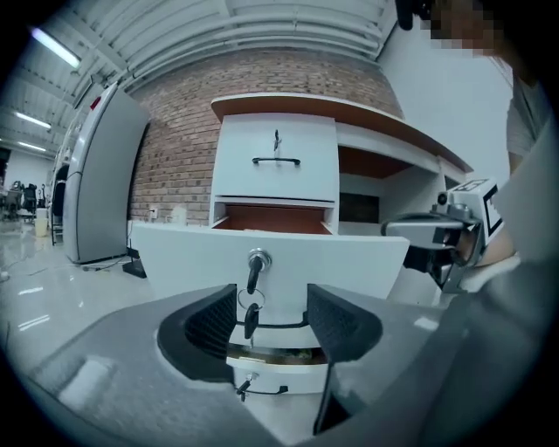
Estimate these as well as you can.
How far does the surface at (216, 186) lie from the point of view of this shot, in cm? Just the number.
31.0
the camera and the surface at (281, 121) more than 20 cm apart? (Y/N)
Y
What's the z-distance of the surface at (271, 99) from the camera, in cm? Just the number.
26.7
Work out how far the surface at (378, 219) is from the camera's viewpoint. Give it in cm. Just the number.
75.2
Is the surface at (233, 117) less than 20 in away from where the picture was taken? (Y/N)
Y
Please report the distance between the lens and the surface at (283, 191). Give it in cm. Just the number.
30.6
